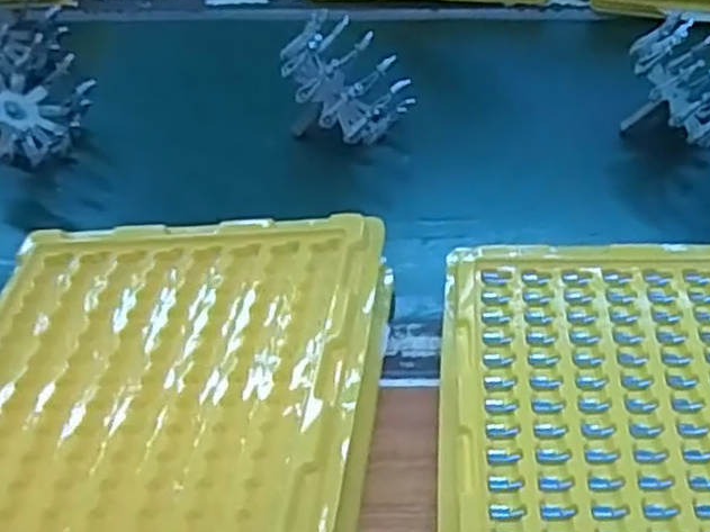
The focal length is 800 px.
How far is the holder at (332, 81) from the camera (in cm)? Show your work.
Opposite edges: (284, 78), (408, 78)
Real size ≈ 10.8 cm
Size in pixels = 408 − 284 = 124 px
Depth = focal length × real size ÷ size in pixels = 800 × 10.8 ÷ 124 = 69.7 cm
